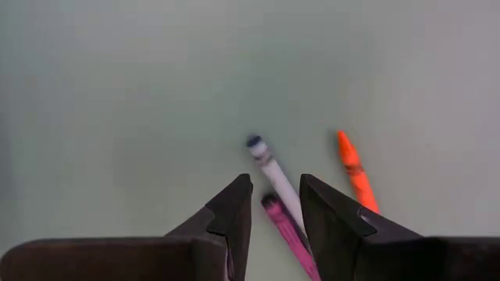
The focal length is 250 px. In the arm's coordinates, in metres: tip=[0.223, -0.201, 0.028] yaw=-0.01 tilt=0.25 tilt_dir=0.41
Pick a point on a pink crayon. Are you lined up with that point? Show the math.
Pink crayon: at (289, 234)
Spot straight below the gripper: (274, 185)
Error right in the picture ~ 0.009 m
Error up in the picture ~ -0.028 m
Picture right, in the arm's axes = (cos(yaw), sin(yaw)) = (cos(-0.01), sin(-0.01)) = (1.000, -0.010)
Picture up, in the arm's axes = (-sin(yaw), cos(yaw)) = (0.010, 1.000)
Move = error right * picture right + error up * picture up = 0.009 * (1.000, -0.010) + (-0.028) * (0.010, 1.000) = (0.009, -0.028) m
Target = tip + move = (0.223, -0.201) + (0.009, -0.028) = (0.232, -0.229) m
Distance to move = sqrt(0.009**2 + (-0.028)**2) = 0.029 m
Lined up (within 0.02 m)? 0.029 >= 0.02, so no
